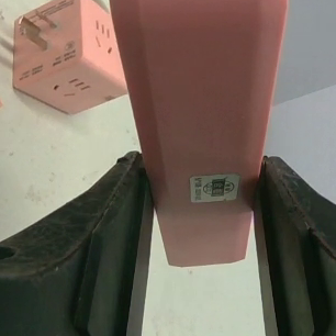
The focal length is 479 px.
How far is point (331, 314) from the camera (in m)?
0.055
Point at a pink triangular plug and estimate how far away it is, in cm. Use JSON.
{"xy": [200, 25], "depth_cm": 7.6}
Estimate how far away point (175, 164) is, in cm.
11.1
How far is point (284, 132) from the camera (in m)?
0.903
